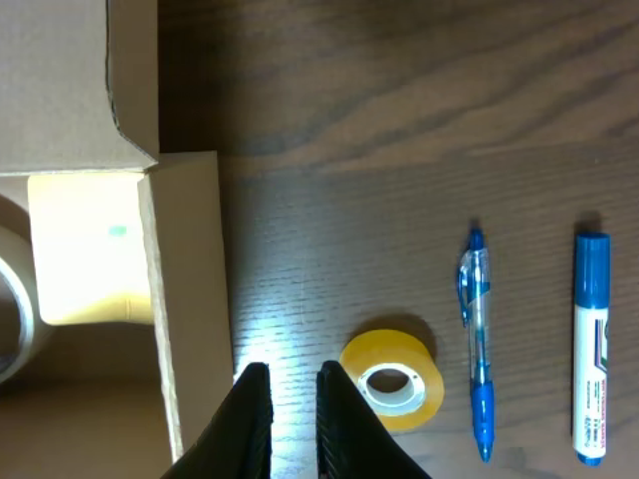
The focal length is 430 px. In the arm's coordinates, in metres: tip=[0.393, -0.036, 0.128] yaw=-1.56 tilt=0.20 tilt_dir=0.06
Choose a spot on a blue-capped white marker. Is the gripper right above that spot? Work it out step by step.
Blue-capped white marker: pixel (591, 241)
Going straight down, the gripper lands at: (296, 243)
Error right in the image ~ 0.148 m
Error up in the image ~ 0.006 m
Image right, in the arm's axes = (cos(yaw), sin(yaw)) = (cos(-1.56), sin(-1.56)) = (0.011, -1.000)
Image up, in the arm's axes = (-sin(yaw), cos(yaw)) = (1.000, 0.011)
Move = error right * image right + error up * image up = 0.148 * (0.011, -1.000) + 0.006 * (1.000, 0.011) = (0.008, -0.148) m
Target = tip + move = (0.393, -0.036) + (0.008, -0.148) = (0.401, -0.184) m
Length of the move = sqrt(0.008**2 + (-0.148)**2) = 0.148 m
Lined up (within 0.02 m)? 0.148 >= 0.02, so no
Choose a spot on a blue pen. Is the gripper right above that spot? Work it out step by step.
Blue pen: pixel (473, 277)
Going straight down, the gripper lands at: (296, 243)
Error right in the image ~ 0.093 m
Error up in the image ~ -0.016 m
Image right, in the arm's axes = (cos(yaw), sin(yaw)) = (cos(-1.56), sin(-1.56)) = (0.011, -1.000)
Image up, in the arm's axes = (-sin(yaw), cos(yaw)) = (1.000, 0.011)
Move = error right * image right + error up * image up = 0.093 * (0.011, -1.000) + (-0.016) * (1.000, 0.011) = (-0.015, -0.093) m
Target = tip + move = (0.393, -0.036) + (-0.015, -0.093) = (0.378, -0.129) m
Length of the move = sqrt((-0.015)**2 + (-0.093)**2) = 0.094 m
Lined up (within 0.02 m)? 0.094 >= 0.02, so no
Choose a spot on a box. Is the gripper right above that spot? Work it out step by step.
Box: pixel (13, 81)
Going straight down, the gripper lands at: (296, 243)
Error right in the image ~ -0.082 m
Error up in the image ~ 0.071 m
Image right, in the arm's axes = (cos(yaw), sin(yaw)) = (cos(-1.56), sin(-1.56)) = (0.011, -1.000)
Image up, in the arm's axes = (-sin(yaw), cos(yaw)) = (1.000, 0.011)
Move = error right * image right + error up * image up = -0.082 * (0.011, -1.000) + 0.071 * (1.000, 0.011) = (0.070, 0.083) m
Target = tip + move = (0.393, -0.036) + (0.070, 0.083) = (0.463, 0.047) m
Length of the move = sqrt(0.070**2 + 0.083**2) = 0.109 m
Lined up (within 0.02 m)? 0.109 >= 0.02, so no
